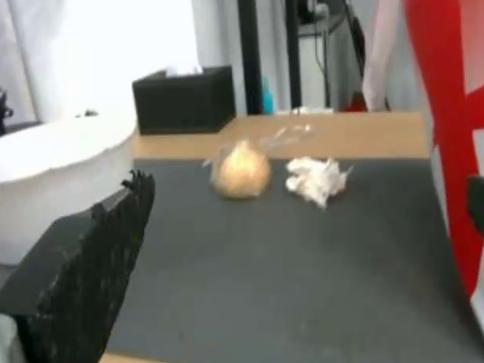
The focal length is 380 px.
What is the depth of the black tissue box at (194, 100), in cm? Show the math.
Physical size: about 22.3 cm
Opposite edges: (135, 105), (233, 98)
Size in pixels = sqrt((233 - 135)^2 + (105 - 98)^2) = 98 px
Depth = focal length * physical size / size in pixels = 380 * 22.3 / 98 = 86.5 cm
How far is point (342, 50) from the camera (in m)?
2.739
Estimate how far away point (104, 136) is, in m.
0.617
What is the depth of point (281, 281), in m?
0.394
